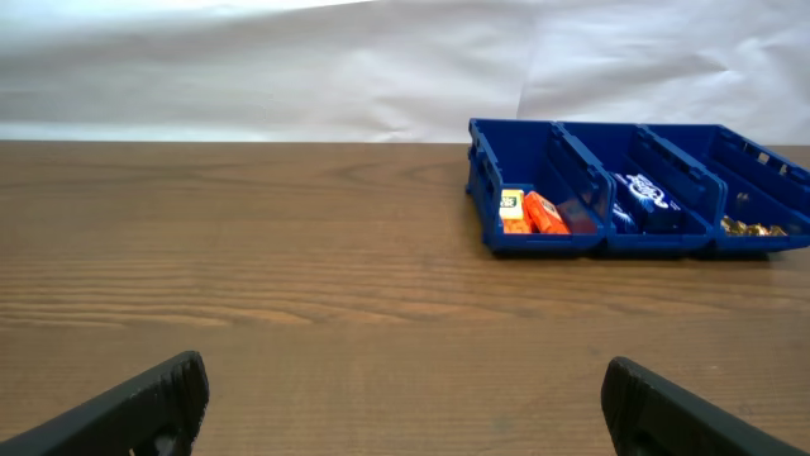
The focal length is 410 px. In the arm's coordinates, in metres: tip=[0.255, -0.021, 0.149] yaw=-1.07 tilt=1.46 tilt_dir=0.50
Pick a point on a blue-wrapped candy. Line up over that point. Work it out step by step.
Blue-wrapped candy: at (656, 213)
Where the gripper would land: below the picture
Gap right in the picture ≈ 0.229 m
Gap up in the picture ≈ 0.278 m
Picture right, in the arm's axes = (cos(yaw), sin(yaw)) = (cos(-1.07), sin(-1.07)) = (0.480, -0.877)
Picture up, in the arm's axes = (-sin(yaw), cos(yaw)) = (0.877, 0.480)
Move = gap right × picture right + gap up × picture up = 0.229 × (0.480, -0.877) + 0.278 × (0.877, 0.480) = (0.354, -0.067) m
Target = tip + move = (0.255, -0.021) + (0.354, -0.067) = (0.609, -0.088) m
Distance to move = √(0.354² + (-0.067)²) = 0.360 m
Lined up before the move (within 0.02 m)? 0.360 ≥ 0.02, so no
